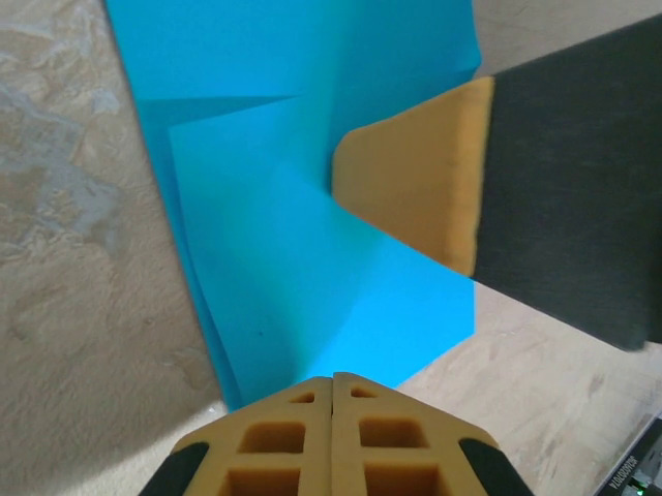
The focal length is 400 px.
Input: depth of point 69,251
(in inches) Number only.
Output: 2.8
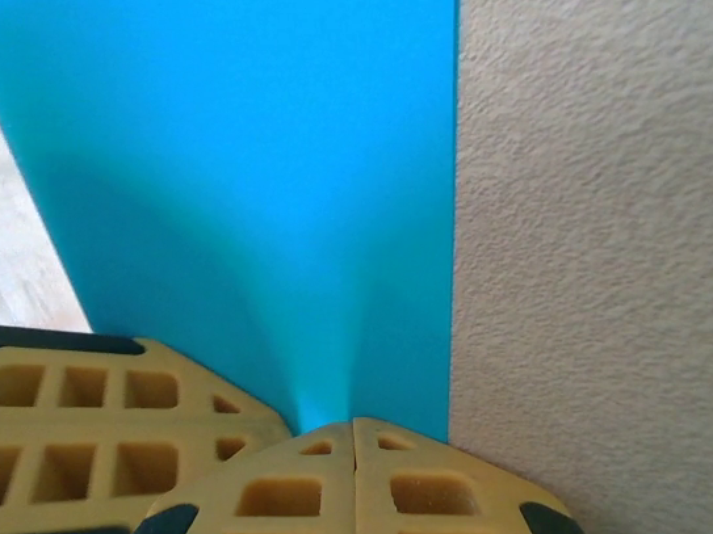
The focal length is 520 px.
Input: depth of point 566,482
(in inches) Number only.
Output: 2.6
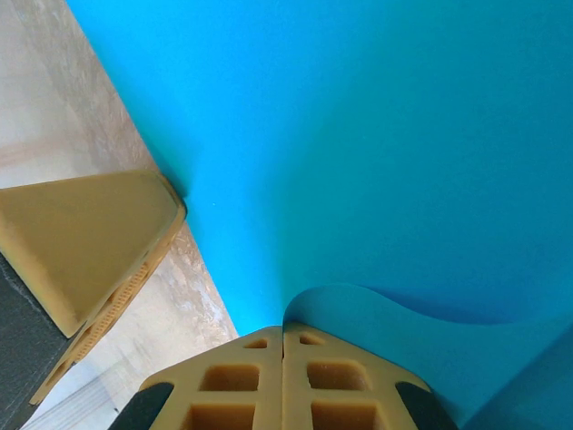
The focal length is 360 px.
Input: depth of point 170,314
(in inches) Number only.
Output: 6.3
